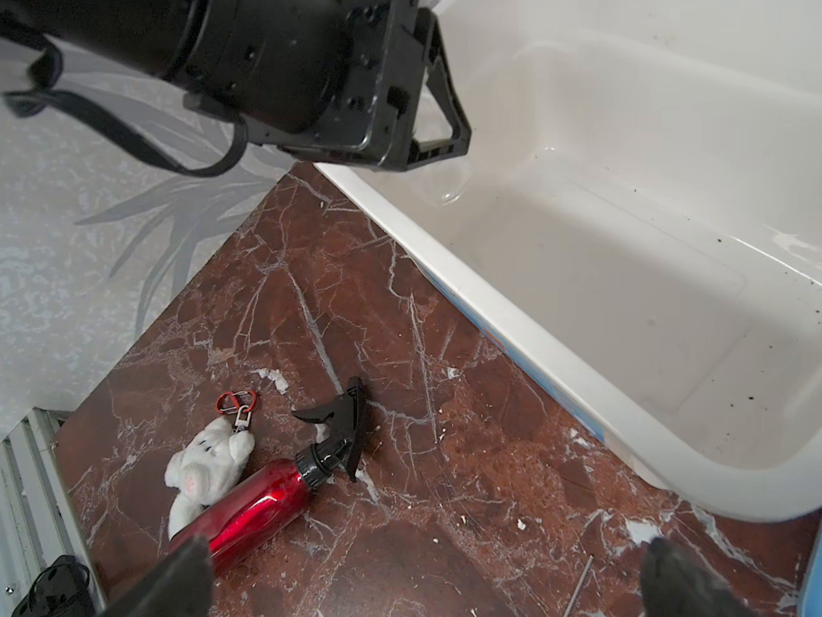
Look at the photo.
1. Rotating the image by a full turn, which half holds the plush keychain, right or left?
left
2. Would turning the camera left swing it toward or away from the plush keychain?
toward
